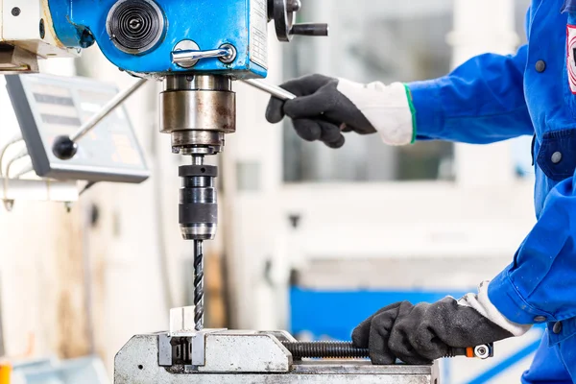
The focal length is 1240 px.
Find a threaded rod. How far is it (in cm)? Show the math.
Pixel: (340, 349)
Edge pixels: (282, 344), (465, 353)
Size in the image = √((465 - 282)² + (353 - 344)²) = 183 px
Physical size ≈ 23.6 cm
Distance = focal length · physical size / size in the image = 1240 · 23.6 / 183 = 159.9 cm
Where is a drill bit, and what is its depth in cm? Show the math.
Pixel: (198, 284)
Edge pixels: (198, 240), (199, 329)
Size in the image = √((199 - 198)² + (329 - 240)²) = 89 px
Physical size ≈ 11.6 cm
Distance = focal length · physical size / size in the image = 1240 · 11.6 / 89 = 161.6 cm
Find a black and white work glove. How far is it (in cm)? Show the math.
Pixel: (433, 328)
Edge pixels: (352, 340), (529, 326)
Size in the image = √((529 - 352)² + (340 - 326)²) = 178 px
Physical size ≈ 22.6 cm
Distance = focal length · physical size / size in the image = 1240 · 22.6 / 178 = 157.4 cm
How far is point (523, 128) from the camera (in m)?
1.971
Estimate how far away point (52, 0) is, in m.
1.607
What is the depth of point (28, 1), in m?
1.599
